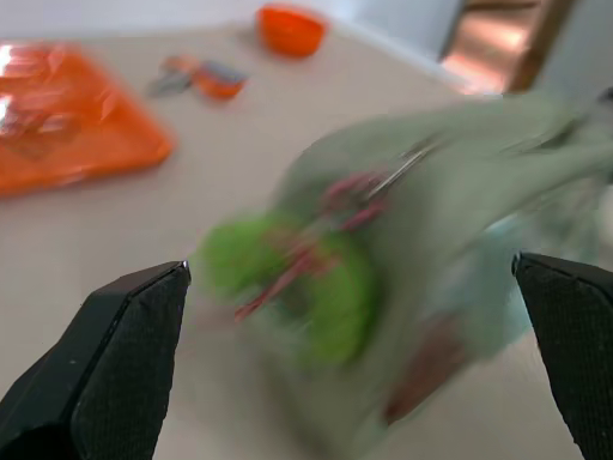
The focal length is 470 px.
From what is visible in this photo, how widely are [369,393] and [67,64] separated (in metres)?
0.47

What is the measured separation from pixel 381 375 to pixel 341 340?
0.02 meters

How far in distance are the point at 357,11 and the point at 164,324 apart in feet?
3.21

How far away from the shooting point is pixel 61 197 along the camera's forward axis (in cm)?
34.7

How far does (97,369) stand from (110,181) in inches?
13.39

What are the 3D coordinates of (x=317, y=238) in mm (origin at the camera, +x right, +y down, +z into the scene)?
(5, 4, 189)

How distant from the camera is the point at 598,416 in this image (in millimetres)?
72

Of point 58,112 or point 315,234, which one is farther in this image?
point 58,112

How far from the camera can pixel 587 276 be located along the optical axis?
0.08 meters

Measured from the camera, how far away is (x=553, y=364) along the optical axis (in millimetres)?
88

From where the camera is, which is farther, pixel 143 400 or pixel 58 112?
pixel 58 112

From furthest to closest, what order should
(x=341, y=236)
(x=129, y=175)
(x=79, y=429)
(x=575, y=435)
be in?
(x=129, y=175) > (x=341, y=236) > (x=575, y=435) > (x=79, y=429)

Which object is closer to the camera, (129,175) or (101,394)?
(101,394)

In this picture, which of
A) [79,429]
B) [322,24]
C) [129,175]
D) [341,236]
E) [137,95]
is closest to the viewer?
[79,429]

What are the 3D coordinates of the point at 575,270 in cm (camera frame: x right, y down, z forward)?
(4.9, 0.7, 8.3)

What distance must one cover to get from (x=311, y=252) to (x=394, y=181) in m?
0.04

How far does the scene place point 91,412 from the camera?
0.06 m

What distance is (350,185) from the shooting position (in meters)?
0.19

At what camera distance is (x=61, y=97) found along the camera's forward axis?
0.45 meters

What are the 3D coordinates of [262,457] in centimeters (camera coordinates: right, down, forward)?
(-2.2, 11.4, 23.0)

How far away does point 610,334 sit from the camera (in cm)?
7.0

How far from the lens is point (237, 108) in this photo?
52.2 centimetres

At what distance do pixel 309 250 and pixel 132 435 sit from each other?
4.80 inches
